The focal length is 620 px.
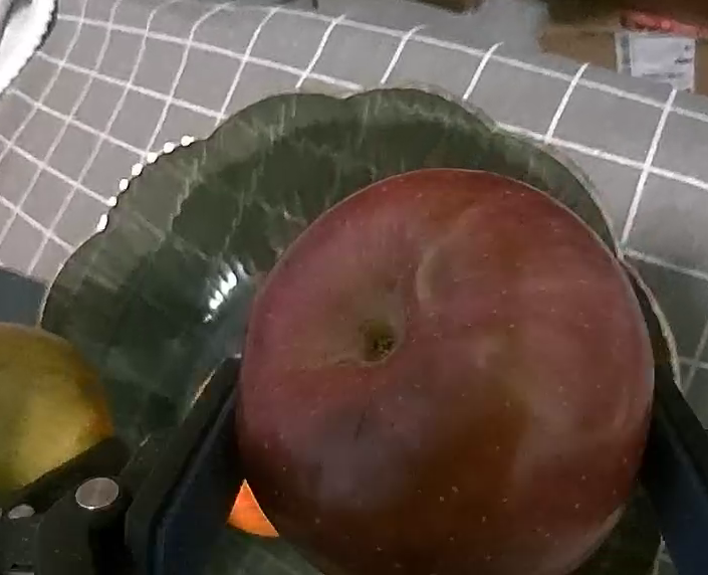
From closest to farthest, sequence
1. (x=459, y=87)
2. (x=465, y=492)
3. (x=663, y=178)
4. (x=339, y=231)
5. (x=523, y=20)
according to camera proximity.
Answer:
(x=465, y=492) < (x=339, y=231) < (x=663, y=178) < (x=459, y=87) < (x=523, y=20)

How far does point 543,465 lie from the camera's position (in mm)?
81

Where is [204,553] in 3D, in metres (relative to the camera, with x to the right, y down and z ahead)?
(-0.024, 0.041, 0.089)

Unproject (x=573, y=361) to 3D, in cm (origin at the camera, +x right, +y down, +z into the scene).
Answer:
(3.1, 1.1, 8.5)

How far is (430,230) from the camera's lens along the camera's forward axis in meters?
0.098

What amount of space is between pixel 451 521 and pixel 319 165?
0.571 feet

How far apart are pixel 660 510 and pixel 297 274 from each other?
0.073m

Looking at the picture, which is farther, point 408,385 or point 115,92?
point 115,92

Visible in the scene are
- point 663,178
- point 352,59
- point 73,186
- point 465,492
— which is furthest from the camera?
point 73,186

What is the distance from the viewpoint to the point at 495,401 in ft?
0.269

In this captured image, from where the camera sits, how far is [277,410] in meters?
0.095

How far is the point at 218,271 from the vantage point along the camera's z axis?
10.21 inches

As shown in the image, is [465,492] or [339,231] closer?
[465,492]

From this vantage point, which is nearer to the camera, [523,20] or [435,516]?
[435,516]

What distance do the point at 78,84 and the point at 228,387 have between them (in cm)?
32.1

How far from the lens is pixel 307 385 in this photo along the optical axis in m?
0.094

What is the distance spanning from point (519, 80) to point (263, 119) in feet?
0.348

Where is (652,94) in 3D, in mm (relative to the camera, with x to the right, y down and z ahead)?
(118, -75, 217)

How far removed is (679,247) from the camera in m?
0.200

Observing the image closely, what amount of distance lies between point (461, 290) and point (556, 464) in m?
0.029

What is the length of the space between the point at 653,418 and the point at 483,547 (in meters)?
0.036

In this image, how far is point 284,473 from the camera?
93 mm

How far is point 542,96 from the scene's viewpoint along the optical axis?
0.234 m
